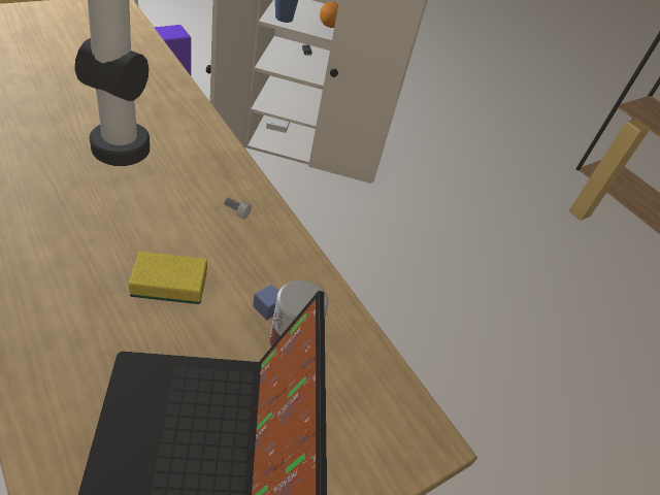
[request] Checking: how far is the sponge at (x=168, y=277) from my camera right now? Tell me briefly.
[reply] 0.903 m.
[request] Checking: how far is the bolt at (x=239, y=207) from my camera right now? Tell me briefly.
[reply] 1.046 m.
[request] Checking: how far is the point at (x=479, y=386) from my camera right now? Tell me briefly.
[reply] 1.665 m.
